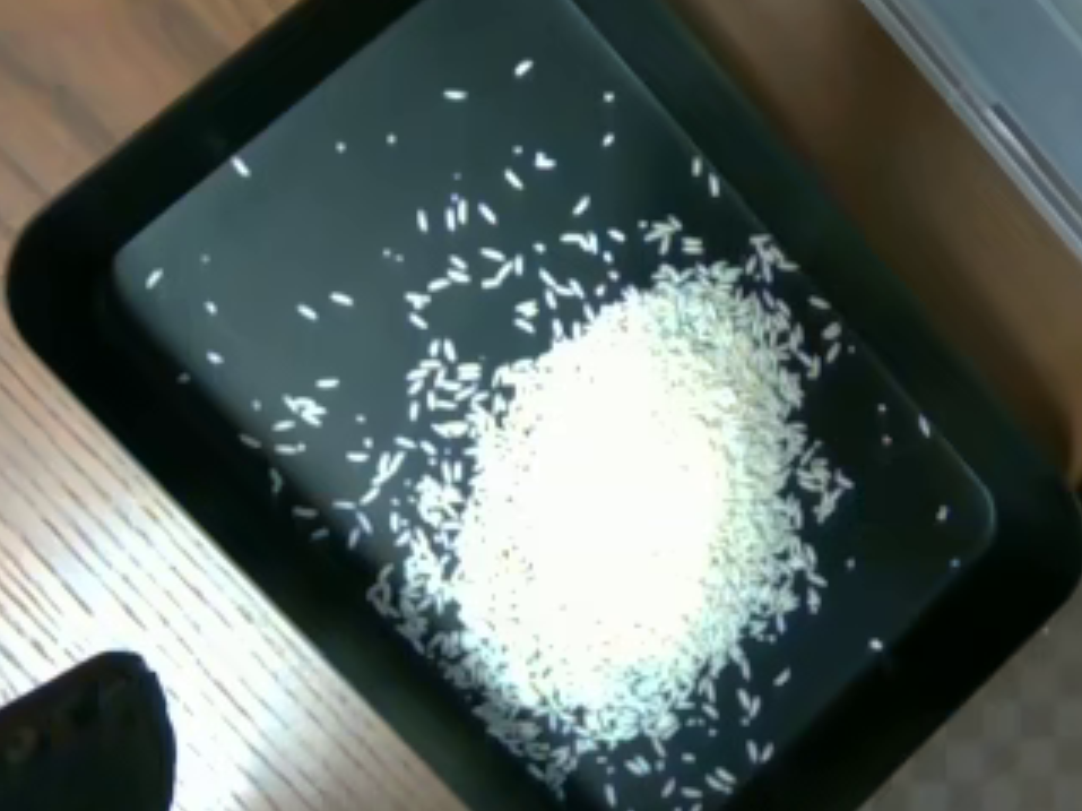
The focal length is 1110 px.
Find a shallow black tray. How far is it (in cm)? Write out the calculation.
Location: (228, 208)
Endpoints: (235, 54), (903, 757)
Apparent span = √((903 - 235)² + (757 - 54)²) = 970 px
Physical span ≈ 28.8 cm
Depth = focal length · physical span / apparent span = 1110 · 28.8 / 970 = 33.0 cm
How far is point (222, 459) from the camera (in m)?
0.322
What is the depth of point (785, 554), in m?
0.348
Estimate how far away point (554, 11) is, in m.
0.340
